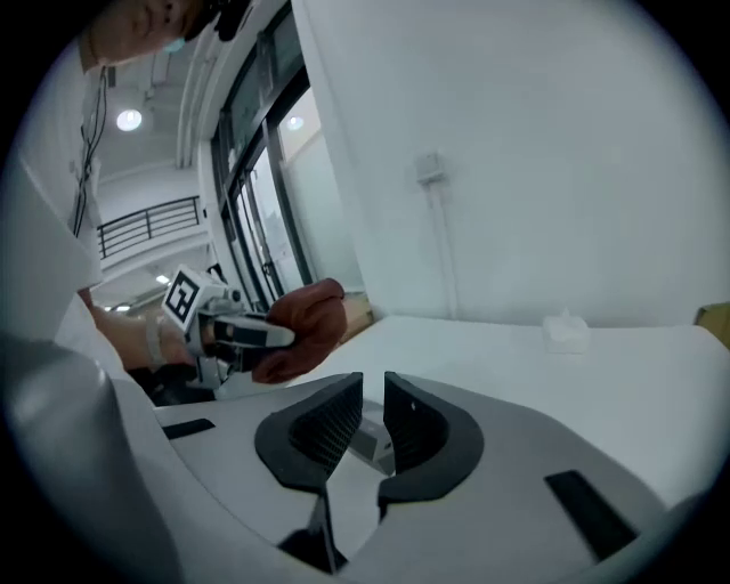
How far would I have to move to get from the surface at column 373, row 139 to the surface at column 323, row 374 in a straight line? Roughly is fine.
They're about 32 inches apart.
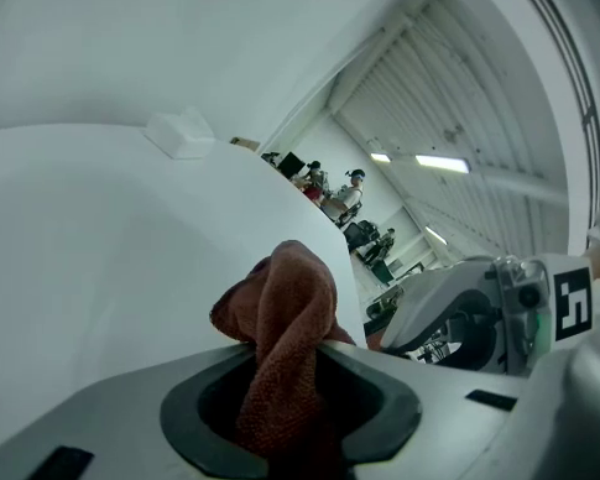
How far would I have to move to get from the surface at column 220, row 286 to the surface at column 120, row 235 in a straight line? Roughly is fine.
They're about 4 inches apart.
